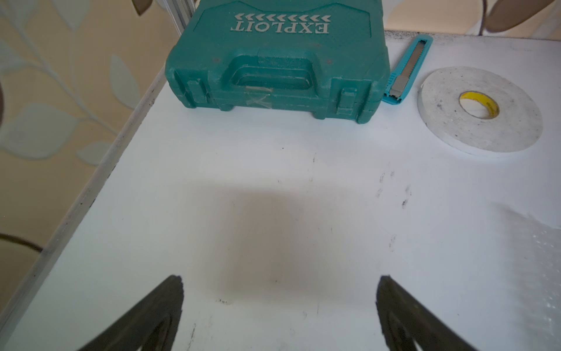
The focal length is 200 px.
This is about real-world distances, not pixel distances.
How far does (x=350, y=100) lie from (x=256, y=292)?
193 millimetres

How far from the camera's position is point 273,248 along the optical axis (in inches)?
7.10

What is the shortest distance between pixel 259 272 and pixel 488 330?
0.587 ft

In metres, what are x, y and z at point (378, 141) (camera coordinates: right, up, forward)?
(0.113, 0.035, 0.224)

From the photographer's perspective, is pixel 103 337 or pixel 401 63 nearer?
pixel 103 337

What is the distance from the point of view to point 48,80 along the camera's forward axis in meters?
0.207

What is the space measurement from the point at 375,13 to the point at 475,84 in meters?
0.149

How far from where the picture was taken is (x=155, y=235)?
0.633 feet

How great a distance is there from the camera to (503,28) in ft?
1.012

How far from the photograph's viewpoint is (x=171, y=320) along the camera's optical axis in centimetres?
8.5

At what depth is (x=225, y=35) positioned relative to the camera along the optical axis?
0.232 m

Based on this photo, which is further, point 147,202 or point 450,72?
point 450,72

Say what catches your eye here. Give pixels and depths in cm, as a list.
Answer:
- green plastic tool case (278, 58): 21.8 cm

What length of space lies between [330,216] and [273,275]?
2.86 inches

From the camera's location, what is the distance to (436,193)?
194 millimetres

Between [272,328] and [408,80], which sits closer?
[272,328]

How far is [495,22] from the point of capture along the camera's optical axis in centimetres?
30.3

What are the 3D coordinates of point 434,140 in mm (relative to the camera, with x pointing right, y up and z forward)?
(176, 35, 221)
